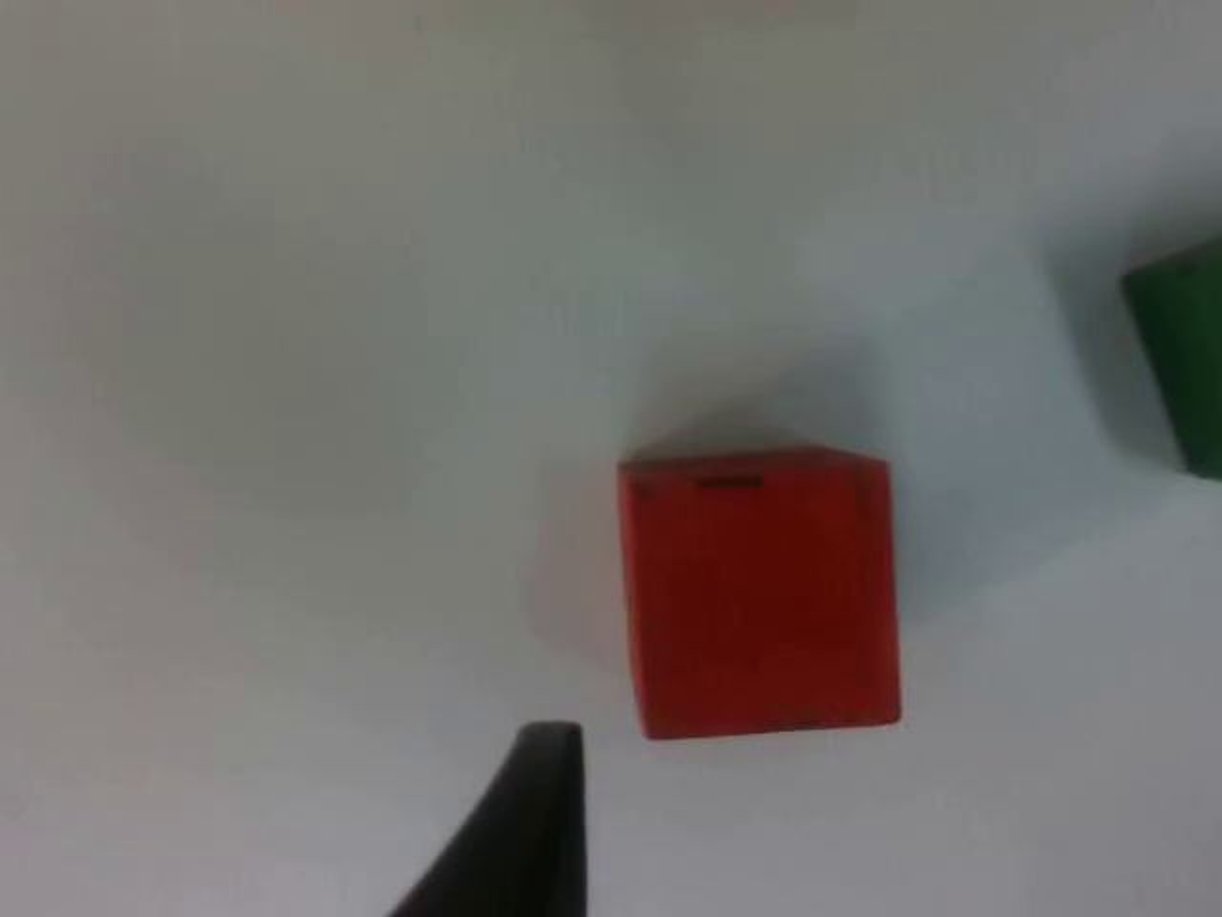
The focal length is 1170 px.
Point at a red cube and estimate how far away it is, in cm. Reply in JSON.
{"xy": [757, 554], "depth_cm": 21.1}
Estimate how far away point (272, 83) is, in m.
0.252
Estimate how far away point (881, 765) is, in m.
0.267
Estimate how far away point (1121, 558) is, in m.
0.263
